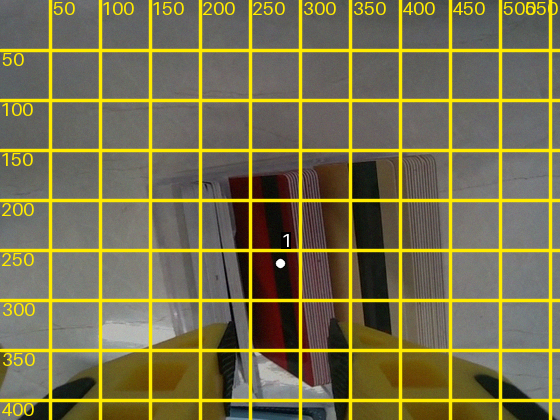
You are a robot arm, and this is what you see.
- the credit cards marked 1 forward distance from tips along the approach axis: 4.0 cm.
